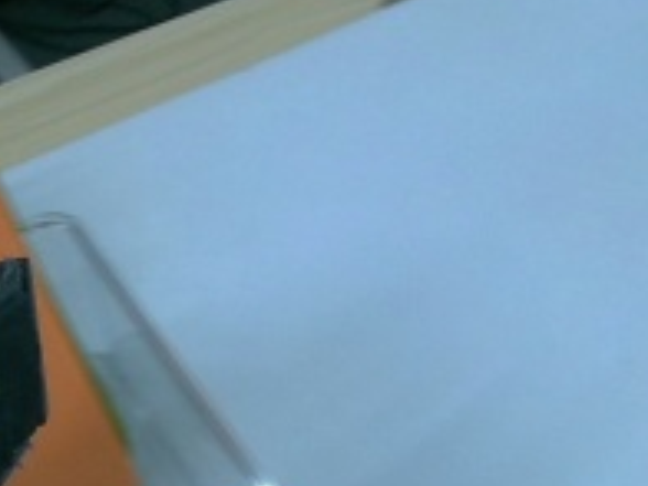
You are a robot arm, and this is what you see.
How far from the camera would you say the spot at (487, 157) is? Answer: ~35.5cm
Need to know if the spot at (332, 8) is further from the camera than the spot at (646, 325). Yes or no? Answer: yes
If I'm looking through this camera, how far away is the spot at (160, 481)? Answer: ~24.2cm
